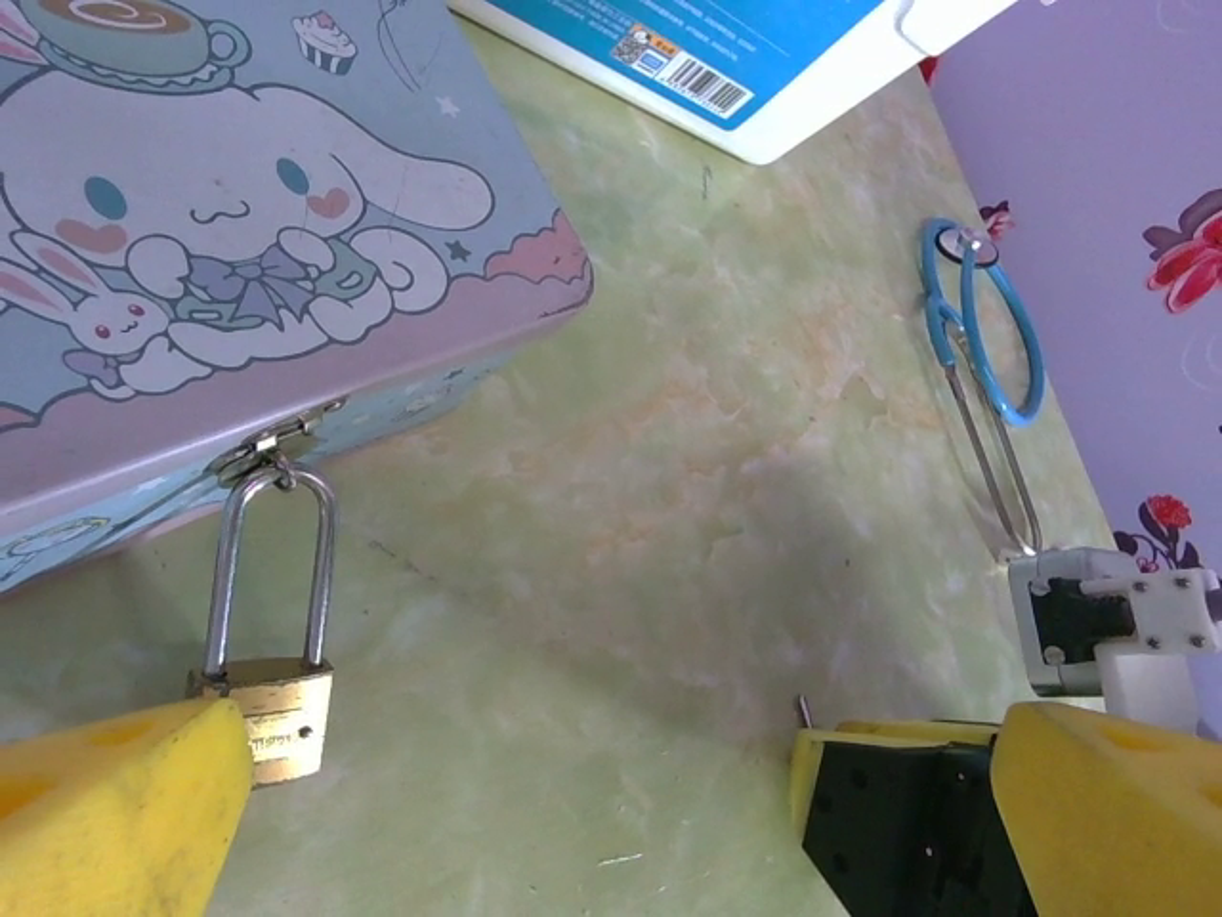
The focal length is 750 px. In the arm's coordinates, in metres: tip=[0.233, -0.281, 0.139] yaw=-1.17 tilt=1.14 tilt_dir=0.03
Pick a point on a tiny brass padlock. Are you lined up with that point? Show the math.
Tiny brass padlock: pixel (281, 696)
Spot straight below the gripper: (323, 764)
Gap right in the image ~ -0.015 m
Gap up in the image ~ 0.013 m
Image right, in the arm's axes = (cos(yaw), sin(yaw)) = (cos(-1.17), sin(-1.17)) = (0.390, -0.921)
Image up, in the arm's axes = (-sin(yaw), cos(yaw)) = (0.921, 0.390)
Move = gap right * image right + gap up * image up = -0.015 * (0.390, -0.921) + 0.013 * (0.921, 0.390) = (0.006, 0.019) m
Target = tip + move = (0.233, -0.281) + (0.006, 0.019) = (0.239, -0.262) m
Length of the move = sqrt(0.006**2 + 0.019**2) = 0.01992 m
Lined up (within 0.02 m)? 0.01992 < 0.02, so yes
